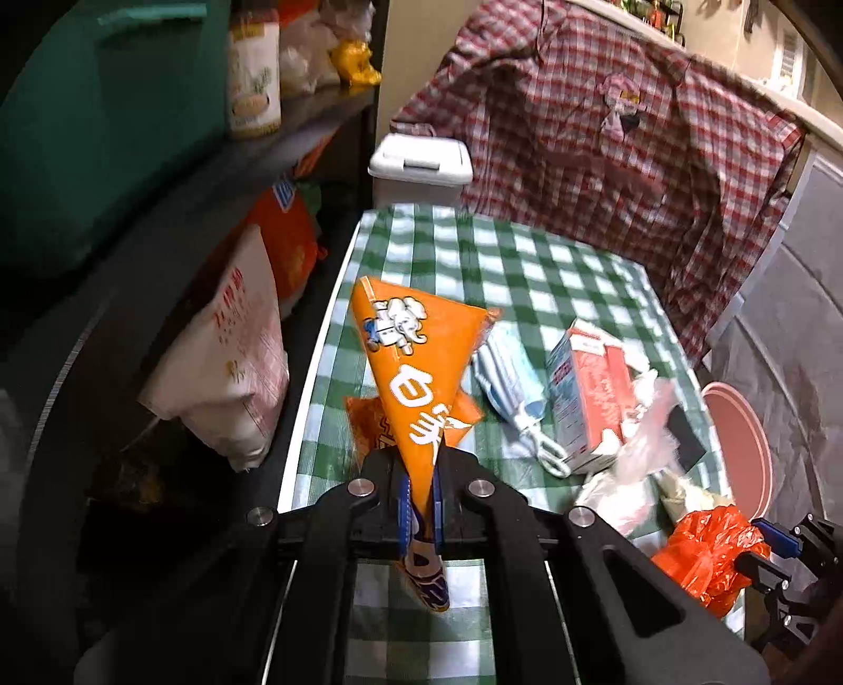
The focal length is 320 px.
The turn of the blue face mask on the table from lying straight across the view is 72 degrees.
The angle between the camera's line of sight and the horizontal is 51 degrees.
